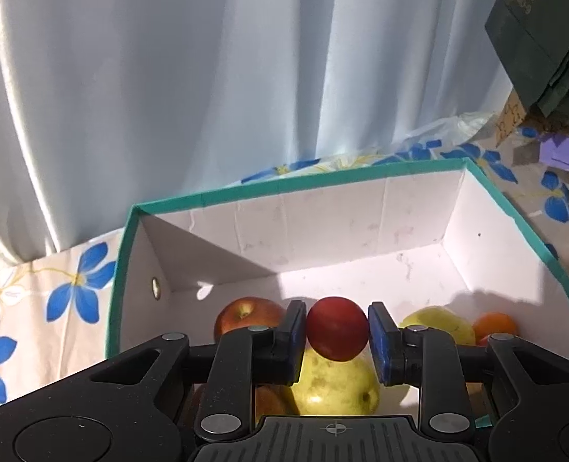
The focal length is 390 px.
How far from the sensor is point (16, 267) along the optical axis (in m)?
0.387

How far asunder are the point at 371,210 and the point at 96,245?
0.303 metres

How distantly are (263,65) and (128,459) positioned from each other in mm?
396

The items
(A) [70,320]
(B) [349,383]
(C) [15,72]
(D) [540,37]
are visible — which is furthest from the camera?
(A) [70,320]

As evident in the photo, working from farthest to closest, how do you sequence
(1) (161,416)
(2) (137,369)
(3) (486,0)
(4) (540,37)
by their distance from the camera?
(3) (486,0) > (4) (540,37) > (2) (137,369) > (1) (161,416)

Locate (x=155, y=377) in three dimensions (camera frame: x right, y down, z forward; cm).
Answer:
(-3.0, 3.3, 8.0)

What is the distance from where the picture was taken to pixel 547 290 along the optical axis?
22.6 cm

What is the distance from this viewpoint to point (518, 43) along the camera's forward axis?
31.1cm

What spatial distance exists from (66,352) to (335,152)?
1.308ft

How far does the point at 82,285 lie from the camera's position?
36.8 cm

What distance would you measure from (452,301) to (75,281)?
37.9 cm

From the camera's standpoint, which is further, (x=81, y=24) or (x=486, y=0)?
(x=486, y=0)

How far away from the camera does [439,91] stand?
1.595ft

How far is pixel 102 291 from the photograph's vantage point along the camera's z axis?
1.186ft

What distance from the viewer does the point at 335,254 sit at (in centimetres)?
36.2

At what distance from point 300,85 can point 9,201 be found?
349mm

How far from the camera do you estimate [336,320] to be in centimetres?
14.3

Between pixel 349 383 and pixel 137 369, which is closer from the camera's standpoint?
pixel 137 369

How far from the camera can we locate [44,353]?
30.9 centimetres

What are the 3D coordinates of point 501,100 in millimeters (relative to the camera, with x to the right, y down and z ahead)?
(353, -215, 540)

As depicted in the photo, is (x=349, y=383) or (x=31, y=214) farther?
(x=31, y=214)

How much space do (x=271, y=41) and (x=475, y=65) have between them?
0.310 m

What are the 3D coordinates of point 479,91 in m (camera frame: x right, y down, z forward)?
(0.293, -0.215, 0.512)
